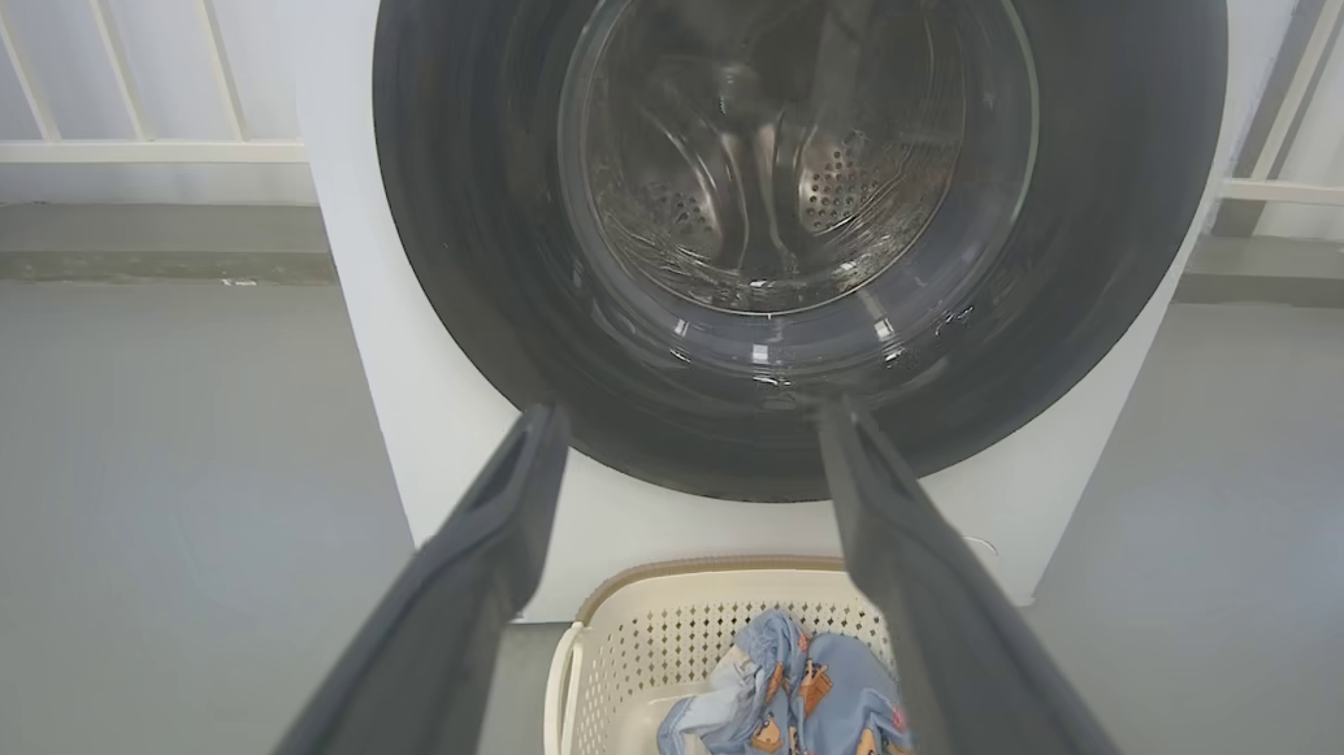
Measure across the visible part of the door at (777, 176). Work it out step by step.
Real size ≈ 47.1 cm
Opposite edges: (384, 176), (1206, 176)
Size in pixels = 1206 - 384 = 822 px
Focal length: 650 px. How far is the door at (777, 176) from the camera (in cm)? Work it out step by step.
Depth = focal length · real size / size in pixels = 650 · 47.1 / 822 = 37.2 cm
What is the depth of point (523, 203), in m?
0.394
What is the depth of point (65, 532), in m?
0.665
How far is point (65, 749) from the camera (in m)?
0.482
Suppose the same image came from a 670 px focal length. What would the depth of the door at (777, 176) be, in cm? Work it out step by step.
Depth = focal length · real size / size in pixels = 670 · 47.1 / 822 = 38.4 cm
